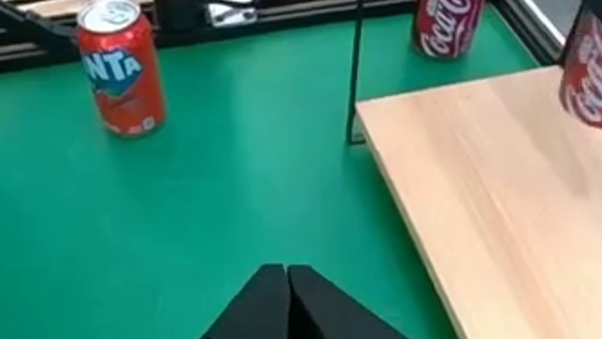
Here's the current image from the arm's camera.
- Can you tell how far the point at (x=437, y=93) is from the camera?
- 54.3 cm
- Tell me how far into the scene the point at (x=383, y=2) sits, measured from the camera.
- 70.4 cm
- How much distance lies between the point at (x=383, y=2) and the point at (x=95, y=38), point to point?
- 35.7 cm
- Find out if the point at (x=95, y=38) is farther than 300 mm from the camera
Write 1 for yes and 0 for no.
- 1
